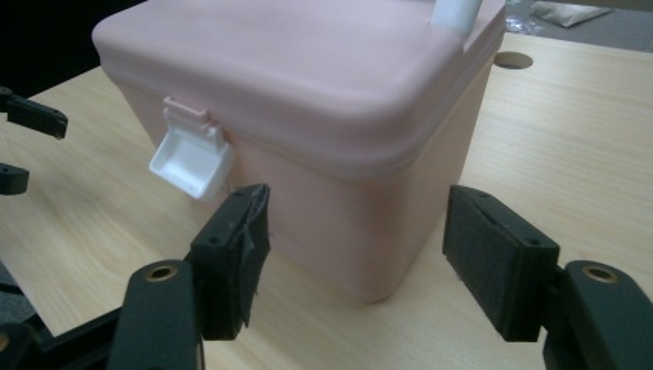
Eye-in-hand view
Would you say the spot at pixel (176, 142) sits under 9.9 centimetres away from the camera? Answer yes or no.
No.
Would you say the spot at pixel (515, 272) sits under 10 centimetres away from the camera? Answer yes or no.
Yes.
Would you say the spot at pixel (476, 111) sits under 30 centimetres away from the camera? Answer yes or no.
Yes.
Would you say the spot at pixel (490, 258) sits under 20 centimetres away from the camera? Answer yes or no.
Yes.
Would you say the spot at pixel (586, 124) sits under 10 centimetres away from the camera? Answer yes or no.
No.
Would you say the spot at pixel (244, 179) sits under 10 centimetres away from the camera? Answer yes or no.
No.
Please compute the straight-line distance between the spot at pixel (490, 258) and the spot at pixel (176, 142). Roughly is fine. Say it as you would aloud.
Seventeen centimetres.
